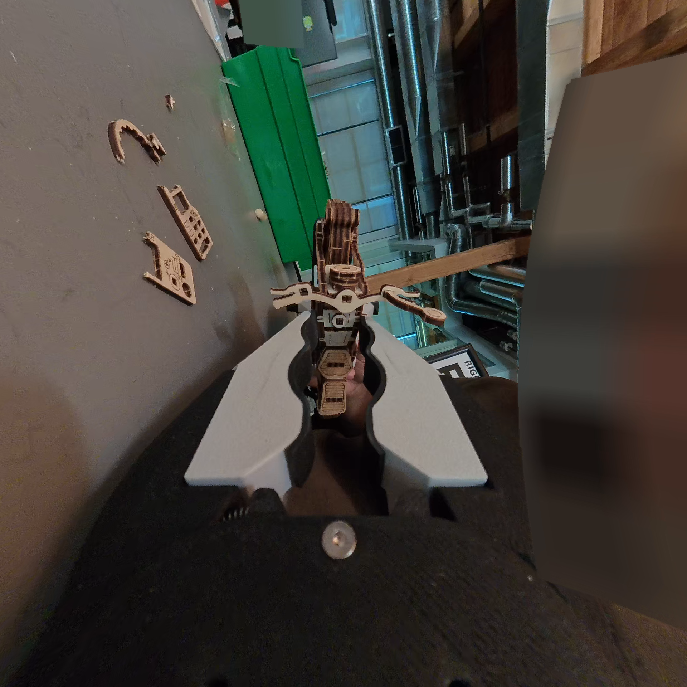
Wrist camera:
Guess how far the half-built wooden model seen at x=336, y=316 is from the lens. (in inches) 5.3
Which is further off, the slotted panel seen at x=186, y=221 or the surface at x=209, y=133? surface at x=209, y=133
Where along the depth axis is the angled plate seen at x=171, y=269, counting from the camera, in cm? 12.3
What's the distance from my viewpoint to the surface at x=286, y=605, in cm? 4.3
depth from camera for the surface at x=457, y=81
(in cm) 390.6
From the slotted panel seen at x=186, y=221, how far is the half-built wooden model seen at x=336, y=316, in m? 0.094
